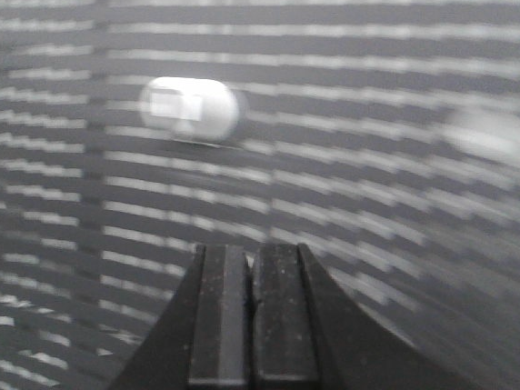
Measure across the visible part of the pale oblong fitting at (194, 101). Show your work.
Physical span ~ 3.6 cm
Opposite edges: (190, 140), (197, 79)
Span in pixels = sqrt((197 - 190)**2 + (140 - 79)**2) = 61 px
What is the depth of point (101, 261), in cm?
29.5
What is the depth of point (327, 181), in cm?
24.3
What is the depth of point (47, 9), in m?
0.309
